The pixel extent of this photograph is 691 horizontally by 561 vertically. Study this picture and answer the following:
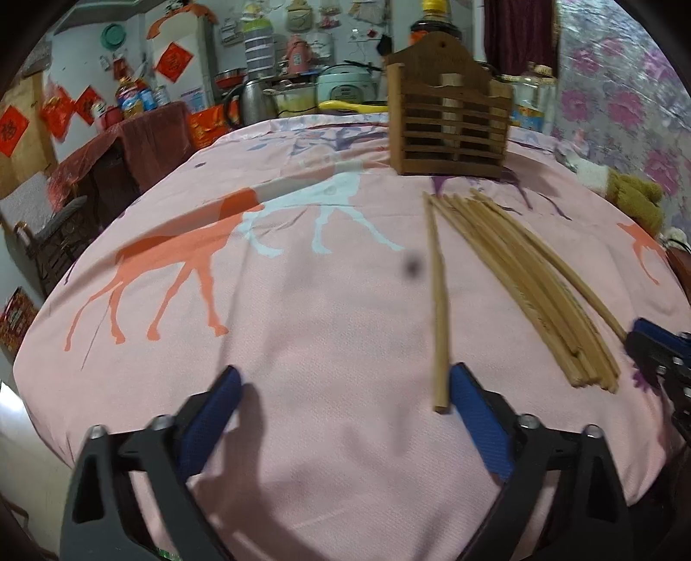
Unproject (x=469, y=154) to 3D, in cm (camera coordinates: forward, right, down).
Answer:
(25.7, 14.5, -16.5)

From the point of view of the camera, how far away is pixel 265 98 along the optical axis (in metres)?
0.759

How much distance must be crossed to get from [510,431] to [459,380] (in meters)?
0.038

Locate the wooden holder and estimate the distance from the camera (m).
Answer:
(449, 117), 0.229 m

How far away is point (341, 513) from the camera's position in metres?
0.073

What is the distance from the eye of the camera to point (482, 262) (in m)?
0.170

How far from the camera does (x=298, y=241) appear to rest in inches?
7.65

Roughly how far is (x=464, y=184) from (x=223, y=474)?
12.28 inches

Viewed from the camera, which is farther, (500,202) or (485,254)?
(500,202)

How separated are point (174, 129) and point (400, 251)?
2066 millimetres

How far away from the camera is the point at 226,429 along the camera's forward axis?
97mm

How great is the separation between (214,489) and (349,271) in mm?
142

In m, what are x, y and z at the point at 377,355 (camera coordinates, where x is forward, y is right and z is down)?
(0.124, 0.015, 0.029)

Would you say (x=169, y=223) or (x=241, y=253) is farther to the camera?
(x=169, y=223)

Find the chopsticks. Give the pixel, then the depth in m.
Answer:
[531,276], 0.156 m

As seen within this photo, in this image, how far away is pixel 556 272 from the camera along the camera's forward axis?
0.519 ft

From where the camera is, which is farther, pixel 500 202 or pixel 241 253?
pixel 500 202

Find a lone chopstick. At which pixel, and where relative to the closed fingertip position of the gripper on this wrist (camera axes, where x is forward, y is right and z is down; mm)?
[439,302], offset (15, 54, -30)

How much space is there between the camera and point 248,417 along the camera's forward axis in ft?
0.336

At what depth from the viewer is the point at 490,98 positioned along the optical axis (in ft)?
0.671
